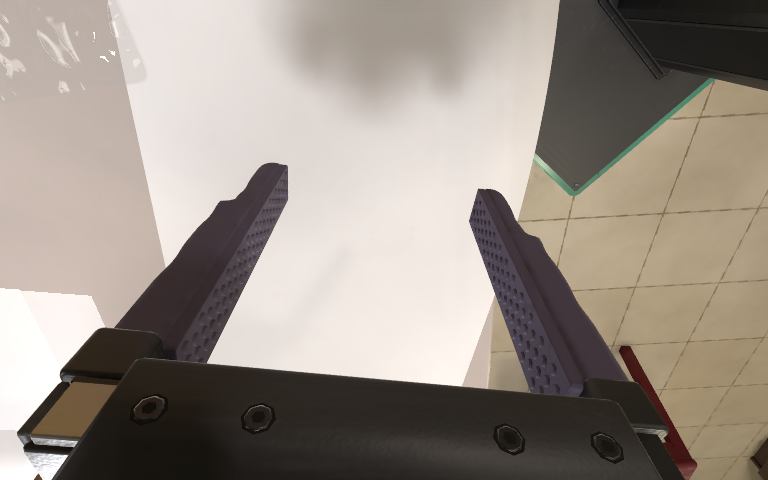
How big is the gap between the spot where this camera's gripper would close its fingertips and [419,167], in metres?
0.153

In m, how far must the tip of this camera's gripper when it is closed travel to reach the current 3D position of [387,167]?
0.150

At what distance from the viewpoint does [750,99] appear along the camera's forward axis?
1024mm

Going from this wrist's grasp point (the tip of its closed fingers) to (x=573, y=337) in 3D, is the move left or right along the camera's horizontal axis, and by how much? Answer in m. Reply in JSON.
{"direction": "right", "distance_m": 0.046}

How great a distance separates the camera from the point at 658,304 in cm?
141.1

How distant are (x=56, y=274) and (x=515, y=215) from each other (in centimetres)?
43.2

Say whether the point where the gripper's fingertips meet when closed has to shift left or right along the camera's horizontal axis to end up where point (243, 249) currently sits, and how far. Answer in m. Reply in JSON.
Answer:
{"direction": "left", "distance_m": 0.040}

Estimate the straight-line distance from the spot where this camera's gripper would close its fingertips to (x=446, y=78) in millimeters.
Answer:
153

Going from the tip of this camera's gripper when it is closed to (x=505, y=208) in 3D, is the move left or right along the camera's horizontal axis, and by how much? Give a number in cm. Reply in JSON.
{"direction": "right", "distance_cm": 4.8}

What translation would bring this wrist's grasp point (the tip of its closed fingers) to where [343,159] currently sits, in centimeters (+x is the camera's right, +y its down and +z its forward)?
(-3.2, -4.5, 14.0)

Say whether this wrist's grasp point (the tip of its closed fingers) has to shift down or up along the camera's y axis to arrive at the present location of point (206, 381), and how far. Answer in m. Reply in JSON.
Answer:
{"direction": "down", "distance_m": 0.042}

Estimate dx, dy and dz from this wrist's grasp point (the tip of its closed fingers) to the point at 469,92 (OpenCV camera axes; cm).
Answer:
(6.4, -8.8, 11.3)

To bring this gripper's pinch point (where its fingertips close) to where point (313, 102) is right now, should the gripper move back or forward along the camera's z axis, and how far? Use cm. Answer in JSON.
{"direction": "forward", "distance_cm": 11.6}

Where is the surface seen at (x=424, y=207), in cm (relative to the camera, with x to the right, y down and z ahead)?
(3.5, -2.8, 33.2)

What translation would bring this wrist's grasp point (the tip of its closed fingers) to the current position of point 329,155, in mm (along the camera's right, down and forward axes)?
(-43, -47, 138)

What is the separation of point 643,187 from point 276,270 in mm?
1204

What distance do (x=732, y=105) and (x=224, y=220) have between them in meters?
1.395

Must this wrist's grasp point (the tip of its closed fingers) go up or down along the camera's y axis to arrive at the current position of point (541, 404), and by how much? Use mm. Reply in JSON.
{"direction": "down", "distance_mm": 47}

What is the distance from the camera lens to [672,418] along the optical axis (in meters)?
1.797

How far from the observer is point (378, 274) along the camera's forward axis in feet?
1.212
